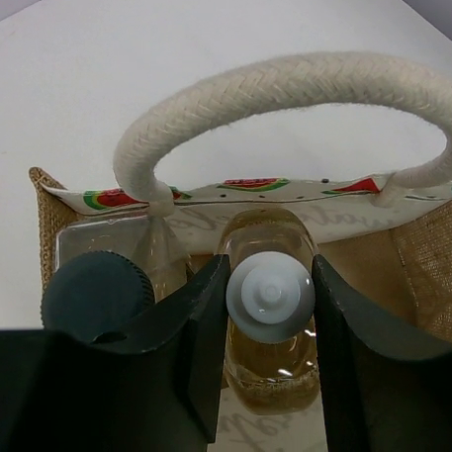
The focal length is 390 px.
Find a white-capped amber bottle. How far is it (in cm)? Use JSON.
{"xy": [271, 368], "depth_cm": 15.2}
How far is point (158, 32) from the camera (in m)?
0.39
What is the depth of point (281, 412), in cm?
15.9
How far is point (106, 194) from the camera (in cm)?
16.9
